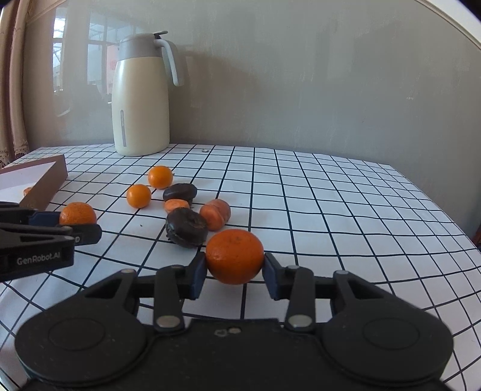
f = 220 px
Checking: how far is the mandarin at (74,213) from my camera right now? 6.8 in
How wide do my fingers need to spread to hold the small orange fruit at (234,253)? 1.4 in
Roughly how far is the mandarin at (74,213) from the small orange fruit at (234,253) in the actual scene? 6.2 in
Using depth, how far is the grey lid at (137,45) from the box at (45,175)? 12.1 in
